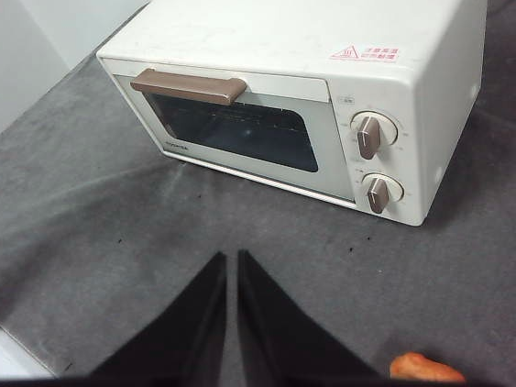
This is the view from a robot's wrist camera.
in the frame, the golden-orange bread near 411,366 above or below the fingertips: below
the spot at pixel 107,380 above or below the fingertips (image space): below
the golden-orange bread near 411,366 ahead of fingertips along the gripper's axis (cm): 13.4
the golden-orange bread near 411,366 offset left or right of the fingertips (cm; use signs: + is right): +13.7
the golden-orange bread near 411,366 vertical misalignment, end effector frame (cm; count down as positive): +18.4
